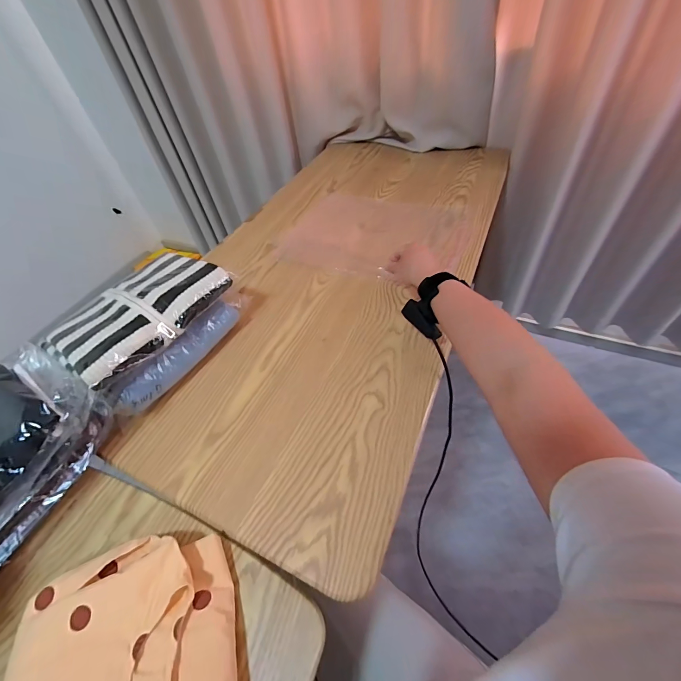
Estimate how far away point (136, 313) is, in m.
0.482
